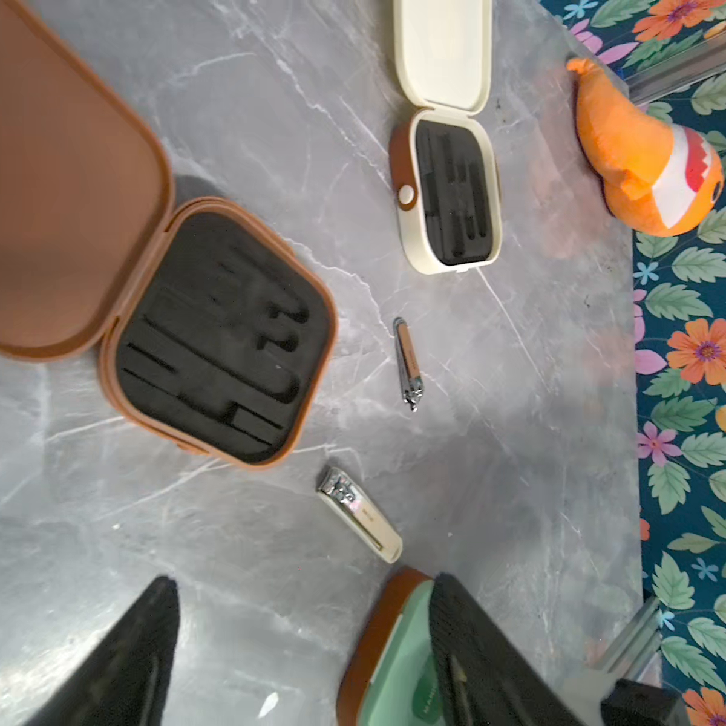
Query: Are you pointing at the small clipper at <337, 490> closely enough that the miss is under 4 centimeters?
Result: no
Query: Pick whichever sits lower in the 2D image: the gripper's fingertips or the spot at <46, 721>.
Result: In the 2D image, the spot at <46, 721> appears lower than the gripper's fingertips.
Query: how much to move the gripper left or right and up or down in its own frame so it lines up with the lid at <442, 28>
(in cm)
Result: It's 9.2 centimeters right and 15.8 centimeters up in the gripper's frame.
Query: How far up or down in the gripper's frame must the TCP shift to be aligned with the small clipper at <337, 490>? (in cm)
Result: It's 8.6 centimeters down.
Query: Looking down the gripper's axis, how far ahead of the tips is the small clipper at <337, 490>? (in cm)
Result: The small clipper at <337, 490>: 12.5 centimeters.
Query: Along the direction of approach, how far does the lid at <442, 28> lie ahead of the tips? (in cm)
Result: Estimated 29.1 centimeters.
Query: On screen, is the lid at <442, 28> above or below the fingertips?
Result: The lid at <442, 28> appears above the fingertips in the picture.
